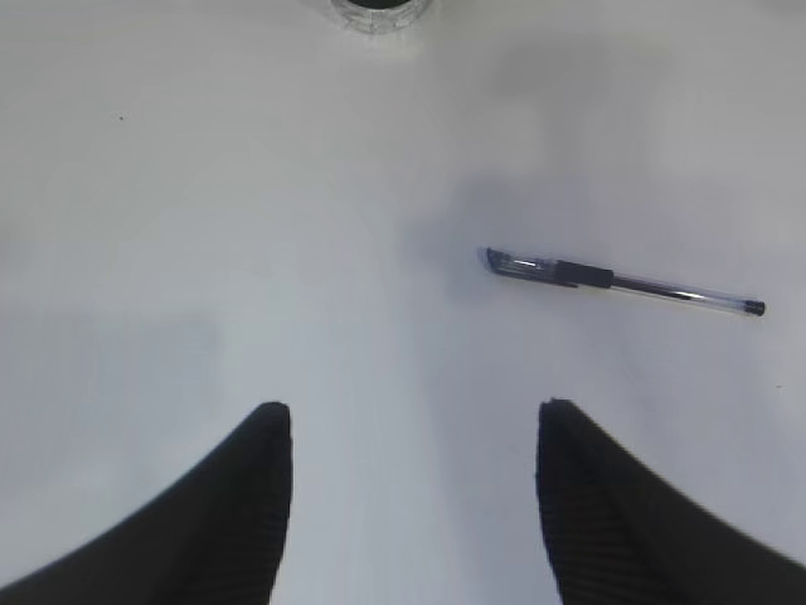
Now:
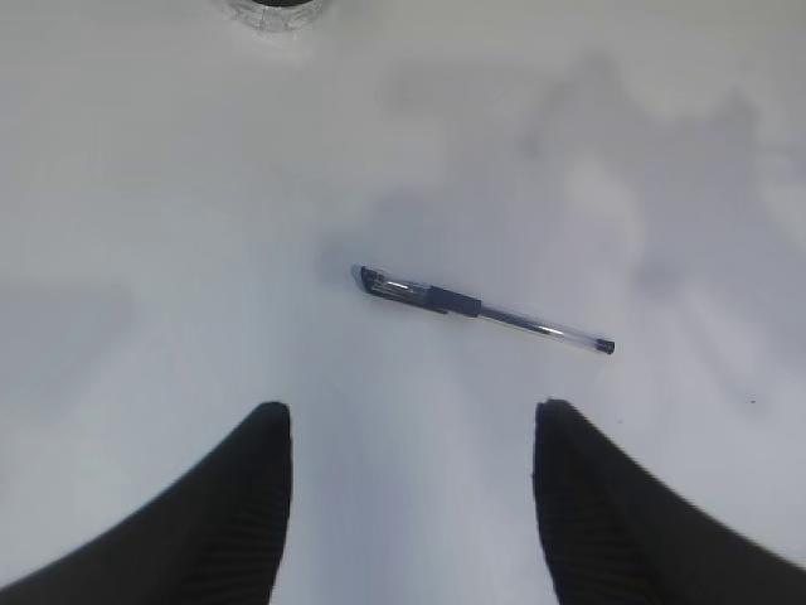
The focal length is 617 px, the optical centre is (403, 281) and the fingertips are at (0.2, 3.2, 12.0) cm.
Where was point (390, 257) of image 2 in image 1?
[507, 236]
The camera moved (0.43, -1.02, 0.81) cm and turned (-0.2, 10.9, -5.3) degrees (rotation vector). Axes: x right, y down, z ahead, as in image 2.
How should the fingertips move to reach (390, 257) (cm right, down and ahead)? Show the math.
In image 1: (507, 236)
Lens distortion: small
Without the rotation = (507, 236) rotated by (0.2, -10.9, 5.3) degrees = (393, 239)
Shift in y = 239 - 257 = -18 px
Pixels from centre = 239 - 281 = -42 px
Depth = (focal length * move down - pixels from centre * move ahead) / shift = (617 * (-1.02) - (-42) * 0.81) / (-18) = (-629.34 - (-34.02)) / (-18) = -595.32 / (-18) = 33.1 cm
Right of the camera = (x - centre x) * depth / focal length = (390 - 403) * 33.1 / 617 = -0.7 cm
Down from the camera = (y - centre y) * depth / focal length = (257 - 281) * 33.1 / 617 = -1.3 cm
From the fingertips = (right, down, depth) - fingertips = (-0.7, -1.3, 33.1) - (0.2, 3.2, 12.0) = (-0.9, -4.5, 21.1) cm
Between the fingers? no
